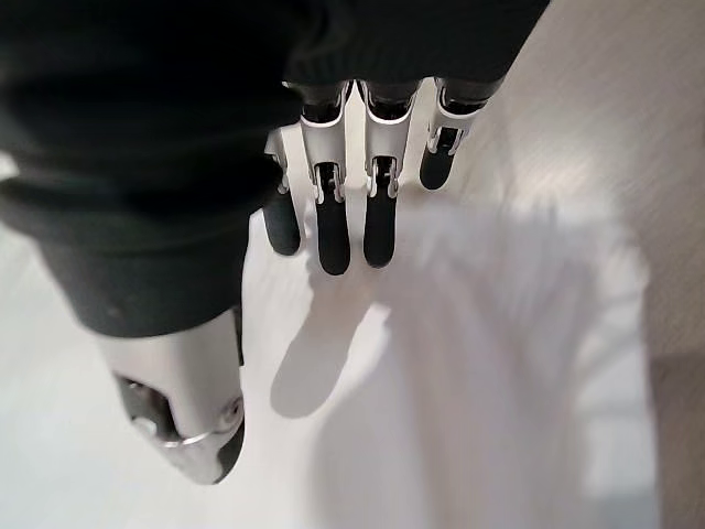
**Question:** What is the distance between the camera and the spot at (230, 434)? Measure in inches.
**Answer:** 3 inches.

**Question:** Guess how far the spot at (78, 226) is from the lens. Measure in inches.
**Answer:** 2 inches.

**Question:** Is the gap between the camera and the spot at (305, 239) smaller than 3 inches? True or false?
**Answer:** False.

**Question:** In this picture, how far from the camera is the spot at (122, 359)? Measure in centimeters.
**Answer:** 7 centimeters.

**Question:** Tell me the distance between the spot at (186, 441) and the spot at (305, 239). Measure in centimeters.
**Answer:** 12 centimeters.

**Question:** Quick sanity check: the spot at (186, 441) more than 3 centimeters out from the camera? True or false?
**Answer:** True.

